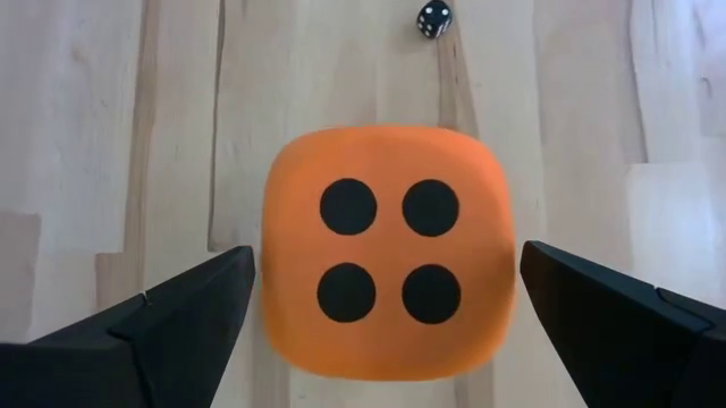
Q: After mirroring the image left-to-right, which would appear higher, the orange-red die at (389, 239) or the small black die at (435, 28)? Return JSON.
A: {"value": "the small black die"}
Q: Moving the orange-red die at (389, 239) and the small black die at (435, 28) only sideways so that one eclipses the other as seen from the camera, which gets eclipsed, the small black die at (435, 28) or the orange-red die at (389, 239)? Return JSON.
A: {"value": "the small black die"}
